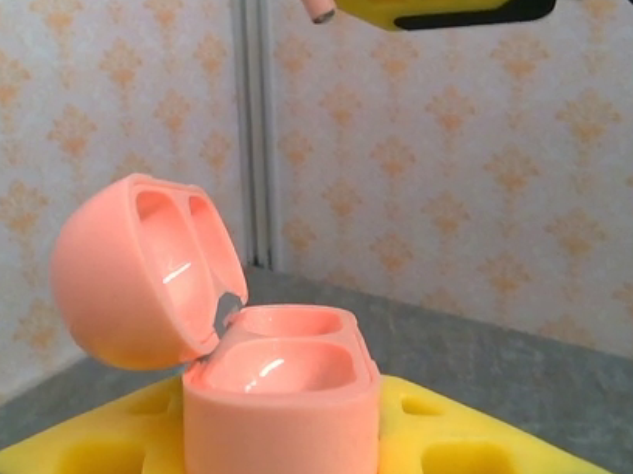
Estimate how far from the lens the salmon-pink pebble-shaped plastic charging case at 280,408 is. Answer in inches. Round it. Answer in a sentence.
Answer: The range from the camera to the salmon-pink pebble-shaped plastic charging case at 280,408 is 2 in.
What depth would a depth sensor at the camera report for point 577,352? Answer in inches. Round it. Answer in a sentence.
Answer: The camera is separated from point 577,352 by 24 in.
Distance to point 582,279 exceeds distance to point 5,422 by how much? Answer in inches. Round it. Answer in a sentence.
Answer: In this image, point 582,279 is behind point 5,422 by roughly 6 in.
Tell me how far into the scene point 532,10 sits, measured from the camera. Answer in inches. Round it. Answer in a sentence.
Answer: Looking through the camera, point 532,10 is about 6 in away.
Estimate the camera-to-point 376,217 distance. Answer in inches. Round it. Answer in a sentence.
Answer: Seen from the camera, point 376,217 lies at a depth of 31 in.
